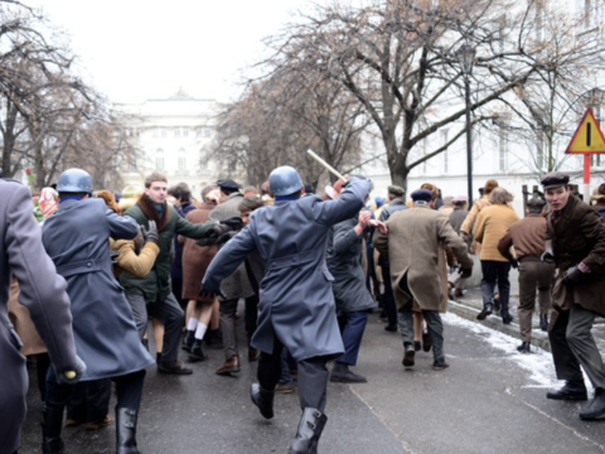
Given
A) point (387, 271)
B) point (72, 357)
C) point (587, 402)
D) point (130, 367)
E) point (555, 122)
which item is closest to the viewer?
point (72, 357)

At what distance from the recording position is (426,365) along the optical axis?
8074mm

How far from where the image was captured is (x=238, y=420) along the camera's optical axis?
589 centimetres

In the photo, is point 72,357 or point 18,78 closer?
point 72,357

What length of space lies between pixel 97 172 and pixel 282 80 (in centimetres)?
1944

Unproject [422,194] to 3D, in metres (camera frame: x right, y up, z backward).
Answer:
(1.35, 0.36, -8.14)

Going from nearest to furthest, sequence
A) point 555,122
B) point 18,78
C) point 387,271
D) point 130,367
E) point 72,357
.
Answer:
point 72,357 < point 130,367 < point 387,271 < point 18,78 < point 555,122

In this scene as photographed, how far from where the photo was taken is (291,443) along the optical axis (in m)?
4.87

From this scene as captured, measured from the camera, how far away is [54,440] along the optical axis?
5.02 m

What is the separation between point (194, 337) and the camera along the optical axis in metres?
8.44

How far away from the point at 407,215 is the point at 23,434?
453 centimetres

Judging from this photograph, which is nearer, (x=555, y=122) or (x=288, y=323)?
(x=288, y=323)

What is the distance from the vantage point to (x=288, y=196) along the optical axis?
17.2 ft

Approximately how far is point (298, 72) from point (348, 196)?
999 cm

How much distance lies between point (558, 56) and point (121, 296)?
36.8 ft

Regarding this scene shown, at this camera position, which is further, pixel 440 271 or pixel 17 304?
pixel 440 271

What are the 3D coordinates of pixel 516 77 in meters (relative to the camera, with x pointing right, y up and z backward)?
(4.31, 3.02, -14.68)

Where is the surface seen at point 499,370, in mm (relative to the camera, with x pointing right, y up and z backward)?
(2101, -1527, -7746)

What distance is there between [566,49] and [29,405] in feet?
41.6

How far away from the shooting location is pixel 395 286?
8.00 metres

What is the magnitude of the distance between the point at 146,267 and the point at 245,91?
12407 millimetres

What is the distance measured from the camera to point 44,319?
8.97 feet

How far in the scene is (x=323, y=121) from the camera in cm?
2226
